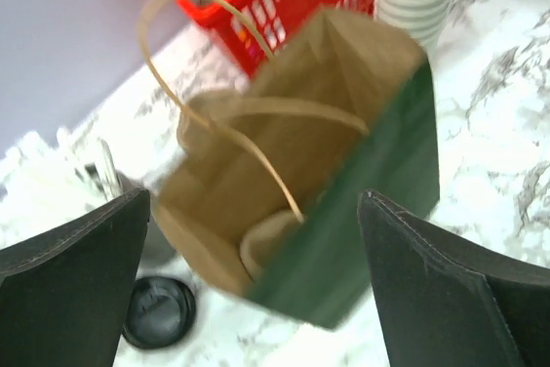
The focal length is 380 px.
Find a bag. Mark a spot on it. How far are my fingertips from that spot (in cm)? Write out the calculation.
Where the fingertips would meet: at (252, 196), depth ≈ 14.9 cm
Bag: at (293, 145), depth ≈ 38.3 cm
Ahead = object depth - fingertip depth = 38.3 - 14.9 = 23.4 cm
Right of the fingertips ≈ 3.1 cm
Down from the fingertips ≈ -2.1 cm
Distance = sqrt(ahead^2 + right^2 + down^2) = sqrt(23.4^2 + 3.1^2 + (-2.1)^2) = 23.7 cm
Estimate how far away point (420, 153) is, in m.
0.329
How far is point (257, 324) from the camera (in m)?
0.486
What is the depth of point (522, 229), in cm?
45.0
